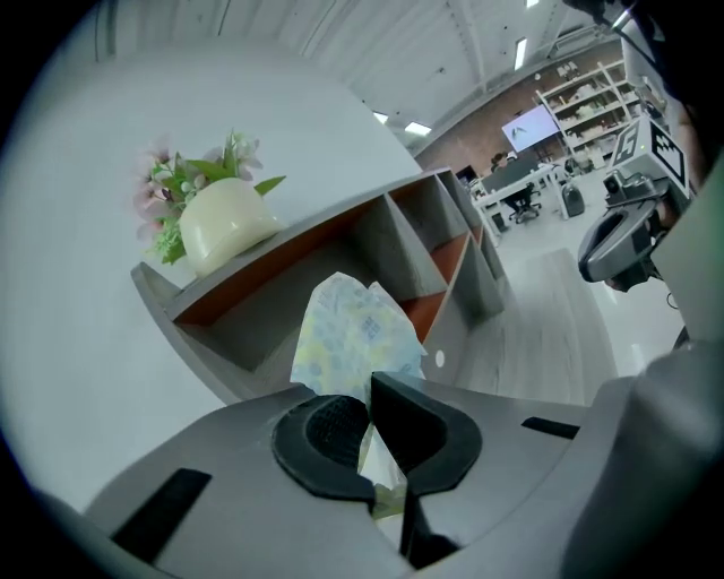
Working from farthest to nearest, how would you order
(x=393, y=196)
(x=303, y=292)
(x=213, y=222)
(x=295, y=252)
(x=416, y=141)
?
(x=416, y=141) > (x=393, y=196) > (x=303, y=292) > (x=295, y=252) > (x=213, y=222)

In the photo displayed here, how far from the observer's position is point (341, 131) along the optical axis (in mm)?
452

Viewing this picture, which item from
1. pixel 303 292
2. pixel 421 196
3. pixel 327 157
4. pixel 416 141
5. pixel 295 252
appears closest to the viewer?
pixel 295 252

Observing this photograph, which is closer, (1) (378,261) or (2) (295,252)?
(2) (295,252)

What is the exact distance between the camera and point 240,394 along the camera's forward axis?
11.2cm

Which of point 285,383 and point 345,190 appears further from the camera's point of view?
point 345,190

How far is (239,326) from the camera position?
21.3cm

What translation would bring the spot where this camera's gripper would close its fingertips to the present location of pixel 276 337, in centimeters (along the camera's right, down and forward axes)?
(-14.6, 2.2, 13.1)

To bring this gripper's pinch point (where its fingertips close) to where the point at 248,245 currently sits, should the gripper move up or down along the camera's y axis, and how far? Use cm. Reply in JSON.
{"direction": "up", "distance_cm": 9.0}

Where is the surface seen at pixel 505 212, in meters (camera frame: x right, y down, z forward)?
(3.232, -1.790, 3.128)

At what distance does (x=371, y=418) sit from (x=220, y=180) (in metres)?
0.237

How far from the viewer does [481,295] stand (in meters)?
0.579

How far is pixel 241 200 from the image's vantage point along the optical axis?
123 mm

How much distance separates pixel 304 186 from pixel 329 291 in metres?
0.335

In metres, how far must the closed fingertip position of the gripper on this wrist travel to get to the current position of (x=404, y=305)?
0.272

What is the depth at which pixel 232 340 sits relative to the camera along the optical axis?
0.203m

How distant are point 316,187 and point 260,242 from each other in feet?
0.934

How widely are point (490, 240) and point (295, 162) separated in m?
0.813

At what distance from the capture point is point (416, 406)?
0.066m

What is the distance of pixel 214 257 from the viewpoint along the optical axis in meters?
0.112

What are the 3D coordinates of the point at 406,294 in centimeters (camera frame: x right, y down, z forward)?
(9.0, 1.3, 37.0)

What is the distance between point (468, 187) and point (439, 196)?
284.0 centimetres

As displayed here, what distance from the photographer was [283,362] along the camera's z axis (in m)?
0.237

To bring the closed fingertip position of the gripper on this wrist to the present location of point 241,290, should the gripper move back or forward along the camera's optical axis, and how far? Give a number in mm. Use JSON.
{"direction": "forward", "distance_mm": 68}

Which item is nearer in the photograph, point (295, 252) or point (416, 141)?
point (295, 252)

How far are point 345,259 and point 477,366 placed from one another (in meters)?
0.514

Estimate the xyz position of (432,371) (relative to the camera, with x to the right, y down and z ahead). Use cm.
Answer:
(18.5, 23.0, 43.0)
